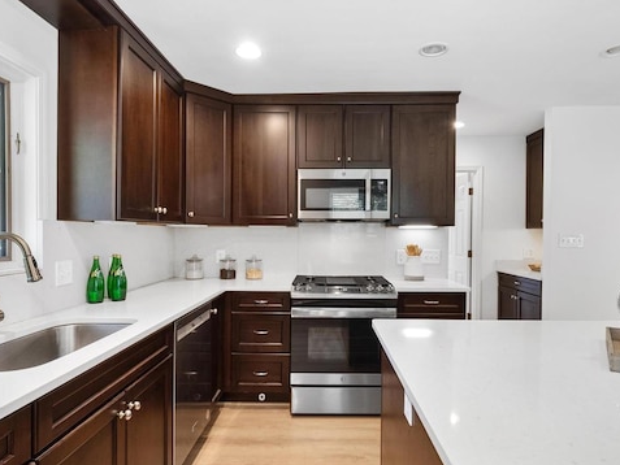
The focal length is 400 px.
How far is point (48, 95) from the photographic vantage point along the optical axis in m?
2.02

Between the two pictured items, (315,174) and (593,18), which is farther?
(315,174)

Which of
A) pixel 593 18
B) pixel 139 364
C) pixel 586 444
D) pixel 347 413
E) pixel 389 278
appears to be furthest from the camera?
pixel 389 278

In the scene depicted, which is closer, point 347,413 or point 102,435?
point 102,435

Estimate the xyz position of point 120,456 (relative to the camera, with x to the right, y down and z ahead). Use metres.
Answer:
(-0.69, 0.82, 1.46)

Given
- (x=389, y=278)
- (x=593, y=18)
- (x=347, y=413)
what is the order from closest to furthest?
(x=593, y=18), (x=347, y=413), (x=389, y=278)

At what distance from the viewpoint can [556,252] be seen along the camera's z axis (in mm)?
3193

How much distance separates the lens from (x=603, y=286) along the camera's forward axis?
10.3 feet

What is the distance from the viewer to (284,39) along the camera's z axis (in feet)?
7.50

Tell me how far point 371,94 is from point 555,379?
253cm

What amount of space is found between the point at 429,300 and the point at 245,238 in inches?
65.7

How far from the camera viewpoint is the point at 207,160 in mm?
3083

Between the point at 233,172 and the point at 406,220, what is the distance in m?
1.42

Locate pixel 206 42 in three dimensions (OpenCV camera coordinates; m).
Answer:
(-0.59, -1.09, 2.35)

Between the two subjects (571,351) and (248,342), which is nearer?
(571,351)

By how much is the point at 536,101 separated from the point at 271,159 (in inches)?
86.8

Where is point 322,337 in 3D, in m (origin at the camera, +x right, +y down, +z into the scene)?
(0.10, 0.74, 2.79)

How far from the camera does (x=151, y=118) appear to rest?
245 cm

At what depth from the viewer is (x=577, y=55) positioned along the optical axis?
7.73 feet

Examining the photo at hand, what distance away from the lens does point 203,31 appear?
7.34ft

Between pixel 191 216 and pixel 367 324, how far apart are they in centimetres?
149

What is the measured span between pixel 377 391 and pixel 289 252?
4.58 feet

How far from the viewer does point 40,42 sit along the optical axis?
1.97 m
